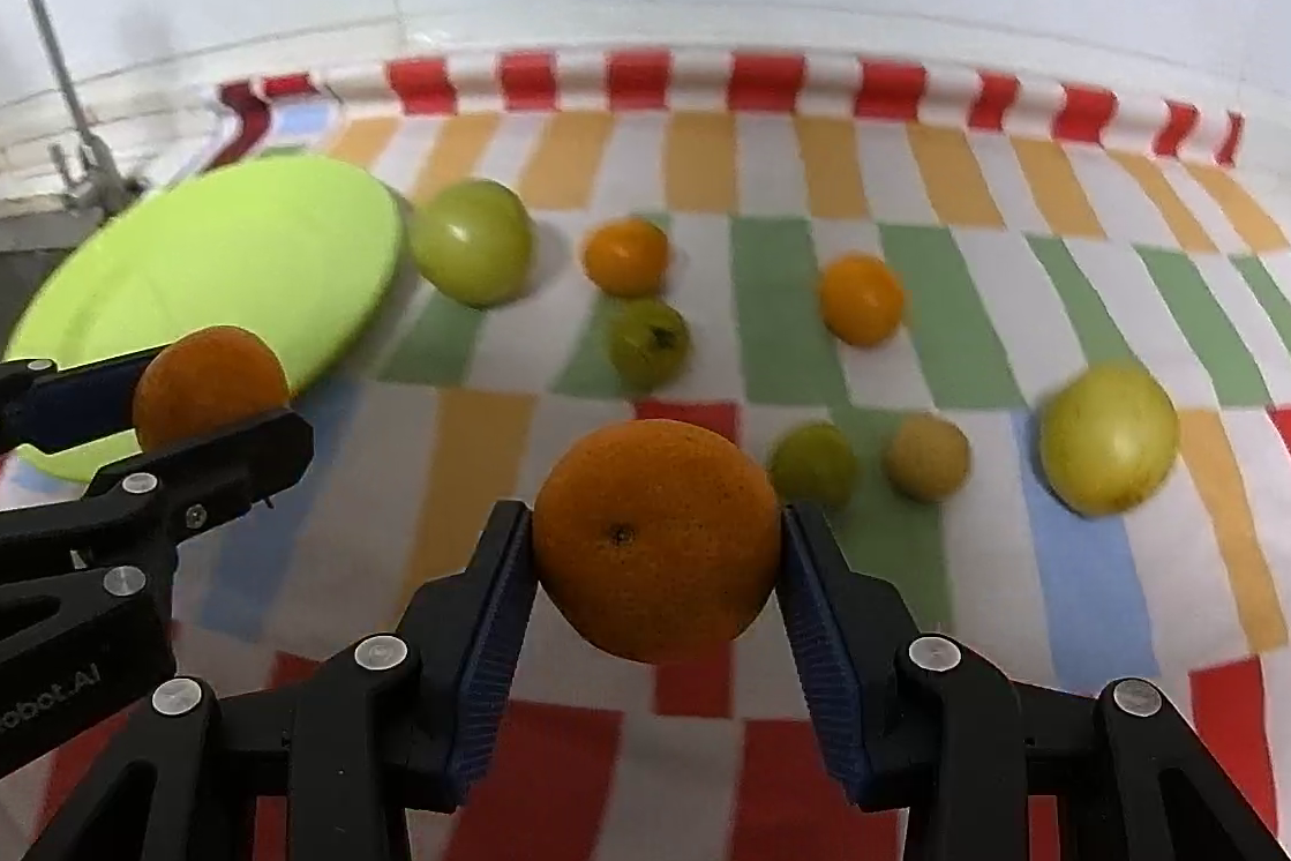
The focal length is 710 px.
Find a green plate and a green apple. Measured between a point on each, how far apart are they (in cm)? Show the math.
Green plate: at (283, 248), depth ≈ 31.2 cm
Green apple: at (468, 238), depth ≈ 26.1 cm
Offset across the image ≈ 11.1 cm
Depth offset = 31.2 − 26.1 = 5.1 cm
Total distance = √(offset across the image² + depth offset²) = √(11.1² + 5.1²) = 12.2 cm
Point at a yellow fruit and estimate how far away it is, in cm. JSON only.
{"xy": [1109, 426], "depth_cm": 18.3}
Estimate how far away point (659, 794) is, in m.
0.151
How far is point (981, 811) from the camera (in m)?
0.050
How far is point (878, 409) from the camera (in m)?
0.242
